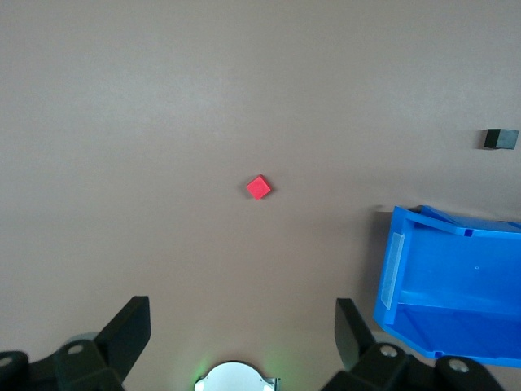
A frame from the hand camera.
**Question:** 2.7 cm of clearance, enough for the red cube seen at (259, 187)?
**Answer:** No.

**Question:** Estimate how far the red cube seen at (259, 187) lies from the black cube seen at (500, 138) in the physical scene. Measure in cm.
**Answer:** 45.1 cm.

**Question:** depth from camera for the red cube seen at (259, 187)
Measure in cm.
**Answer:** 61.2 cm.

